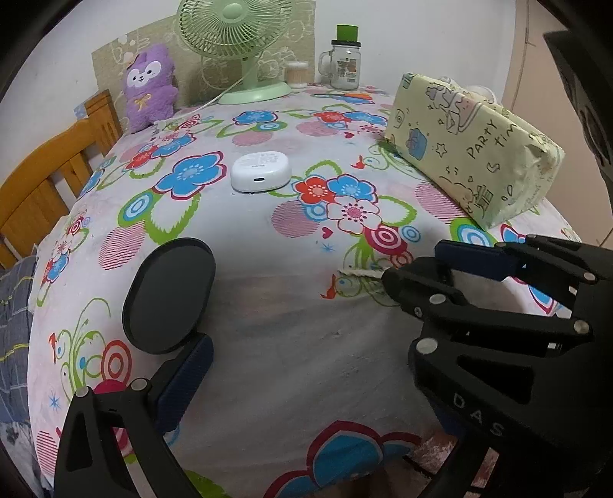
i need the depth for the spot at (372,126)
287 mm
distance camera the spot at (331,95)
407 mm
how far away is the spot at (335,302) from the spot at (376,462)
88 mm
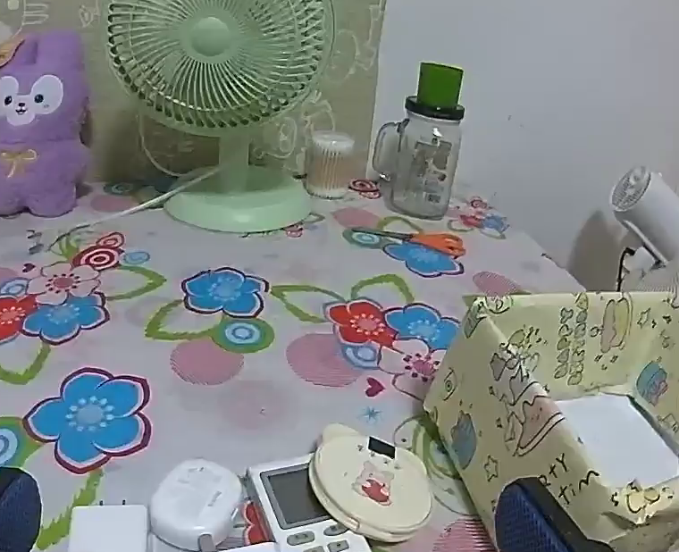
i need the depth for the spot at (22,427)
295 mm
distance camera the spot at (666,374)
359 mm
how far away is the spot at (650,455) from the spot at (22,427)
432 mm
